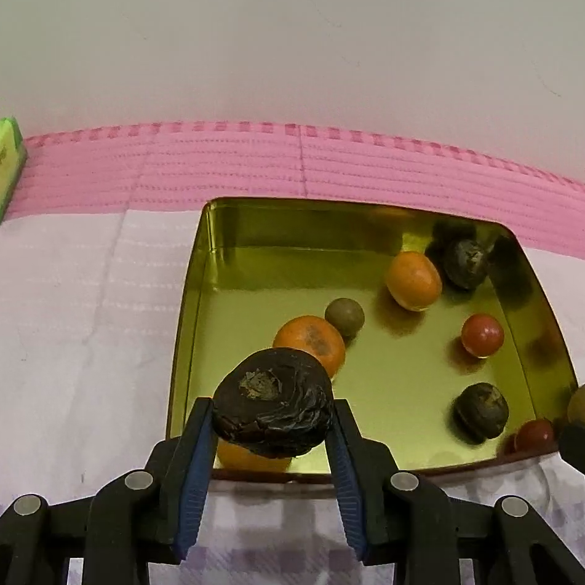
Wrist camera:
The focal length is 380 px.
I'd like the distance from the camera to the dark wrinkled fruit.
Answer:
Approximately 0.105 metres.
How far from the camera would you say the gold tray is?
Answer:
Approximately 0.231 metres.
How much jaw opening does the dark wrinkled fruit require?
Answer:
Approximately 0.036 metres.
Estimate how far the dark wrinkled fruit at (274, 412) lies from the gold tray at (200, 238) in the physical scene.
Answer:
Approximately 0.153 metres.
